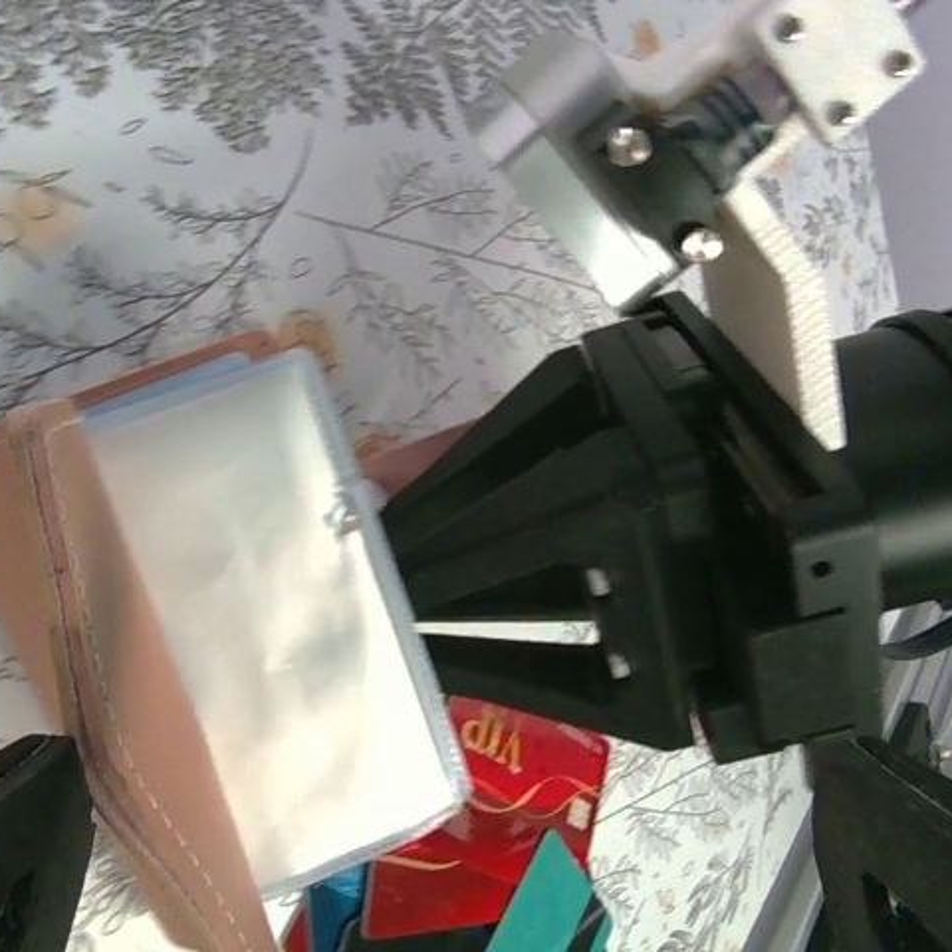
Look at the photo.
Q: how to center the jaws on the teal VIP card near (554,917)? left or right, up or down, how much
Use a full sentence.
A: For a straight-on approach to the teal VIP card near (554,917), shift the end effector 3.2 centimetres right and 16.3 centimetres down.
Q: How much more must the gripper move forward for its fingers to be level with the teal VIP card near (554,917)? Use a full sentence.
A: The along-axis distance from the fingertips to the teal VIP card near (554,917) works out to 10.9 centimetres.
